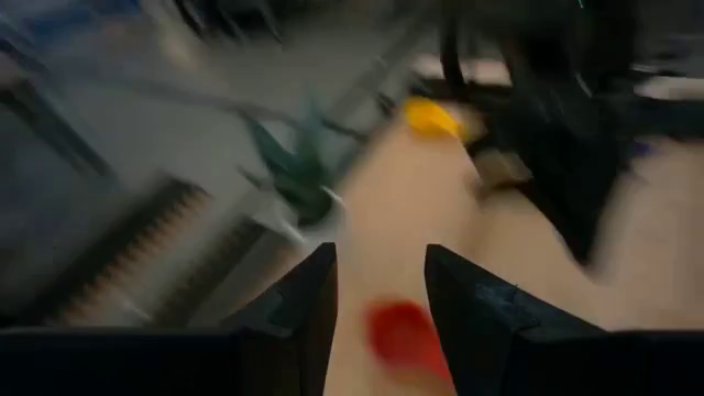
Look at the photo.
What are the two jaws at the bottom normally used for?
Gripping and picking up objects
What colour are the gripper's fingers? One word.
Black
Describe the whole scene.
A very blurry, tilted view looks past two gripper fingers at a pale wooden-looking tabletop. Several objects sit on it, including a rounded one between the fingers, a bright one further back, and what looks like a potted plant near the edge. A large dark shape stands at the upper right, and a grey floor is visible to the left.
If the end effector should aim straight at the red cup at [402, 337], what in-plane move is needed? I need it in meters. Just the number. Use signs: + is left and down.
[-0.047, +0.250]
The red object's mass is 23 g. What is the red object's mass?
The red object's mass is 23 g.
